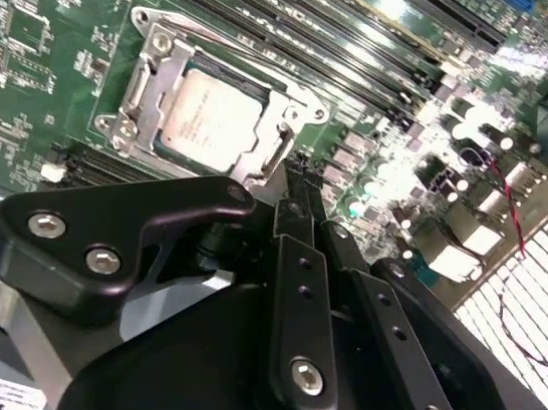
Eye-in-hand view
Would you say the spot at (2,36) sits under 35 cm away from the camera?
Yes

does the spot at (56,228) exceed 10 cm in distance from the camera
No

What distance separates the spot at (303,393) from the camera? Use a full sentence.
The spot at (303,393) is at a depth of 6.1 cm.

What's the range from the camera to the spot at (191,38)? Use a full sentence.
The range from the camera to the spot at (191,38) is 17.9 cm.

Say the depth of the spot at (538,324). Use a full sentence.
The spot at (538,324) has a depth from the camera of 17.7 cm.

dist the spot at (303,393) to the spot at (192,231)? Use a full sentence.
The real-world distance between the spot at (303,393) and the spot at (192,231) is approximately 5.6 cm.

